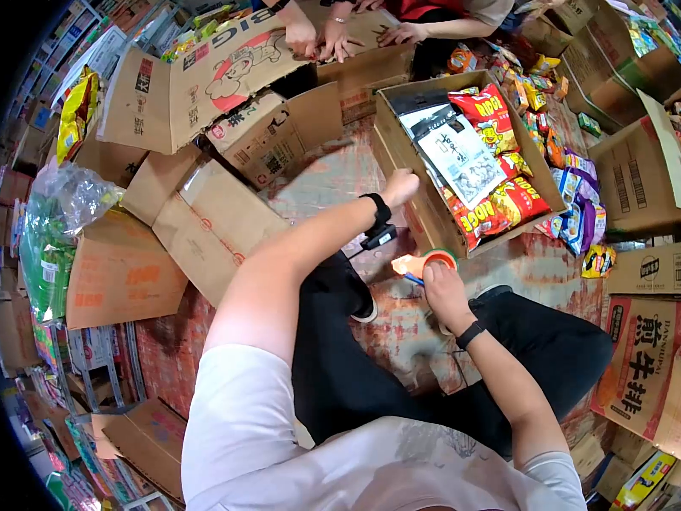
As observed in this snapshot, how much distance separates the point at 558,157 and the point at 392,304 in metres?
0.879

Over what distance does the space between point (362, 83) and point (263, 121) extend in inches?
12.97

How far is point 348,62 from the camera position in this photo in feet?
1.878

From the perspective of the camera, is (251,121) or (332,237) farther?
(251,121)

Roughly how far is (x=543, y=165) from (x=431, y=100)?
1.106 feet

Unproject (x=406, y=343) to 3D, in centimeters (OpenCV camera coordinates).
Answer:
(21.8, 30.0, 82.9)

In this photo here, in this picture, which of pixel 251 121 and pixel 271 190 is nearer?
pixel 251 121

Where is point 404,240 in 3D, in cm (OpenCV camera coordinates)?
(21.4, -5.2, 86.0)

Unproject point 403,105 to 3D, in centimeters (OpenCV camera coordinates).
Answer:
(15.5, -40.3, 60.0)

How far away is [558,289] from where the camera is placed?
2.553 ft

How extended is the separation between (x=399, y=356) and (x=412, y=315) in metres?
0.151

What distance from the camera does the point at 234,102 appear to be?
0.587 meters

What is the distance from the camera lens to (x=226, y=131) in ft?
1.993

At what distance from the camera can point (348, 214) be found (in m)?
0.416

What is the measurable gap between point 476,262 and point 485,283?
0.267ft

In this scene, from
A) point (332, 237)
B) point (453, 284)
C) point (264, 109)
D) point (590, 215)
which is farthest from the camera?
point (590, 215)

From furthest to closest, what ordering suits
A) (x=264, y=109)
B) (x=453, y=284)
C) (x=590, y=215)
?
1. (x=590, y=215)
2. (x=264, y=109)
3. (x=453, y=284)

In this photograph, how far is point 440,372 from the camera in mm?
819

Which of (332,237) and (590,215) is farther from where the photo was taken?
(590,215)

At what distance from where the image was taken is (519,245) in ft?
2.655

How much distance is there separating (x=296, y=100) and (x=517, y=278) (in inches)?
37.53

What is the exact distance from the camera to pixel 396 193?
464 millimetres

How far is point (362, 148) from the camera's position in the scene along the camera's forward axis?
899 millimetres
